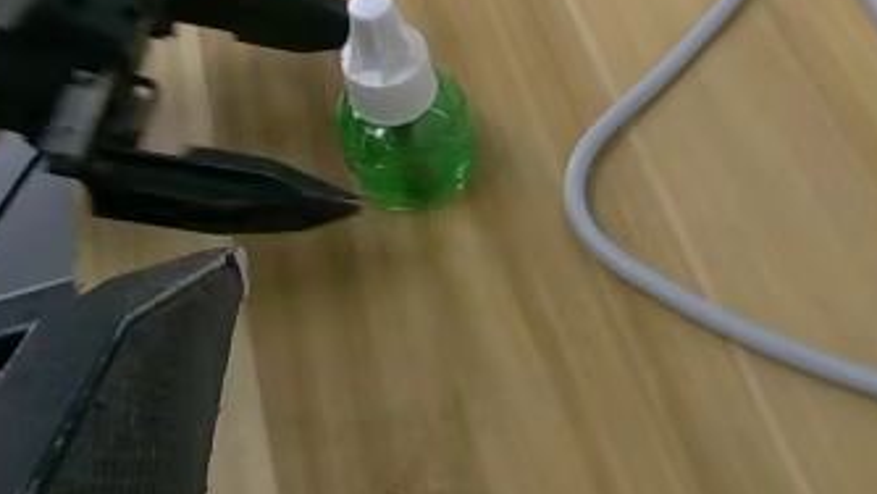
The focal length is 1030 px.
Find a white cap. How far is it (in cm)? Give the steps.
Location: (387, 56)
Endpoints: (343, 68), (426, 45)
Size in pixels = √((426 - 343)² + (68 - 45)²) = 86 px
Physical size ≈ 2.6 cm
Depth = focal length · physical size / size in pixels = 1030 · 2.6 / 86 = 31.1 cm
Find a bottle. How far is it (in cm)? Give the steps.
Location: (403, 116)
Endpoints: (342, 98), (463, 98)
Size in pixels = 463 - 342 = 121 px
Physical size ≈ 4.0 cm
Depth = focal length · physical size / size in pixels = 1030 · 4.0 / 121 = 34.0 cm
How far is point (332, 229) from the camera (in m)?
0.34
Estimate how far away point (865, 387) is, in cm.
29.6
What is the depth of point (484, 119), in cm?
36.1
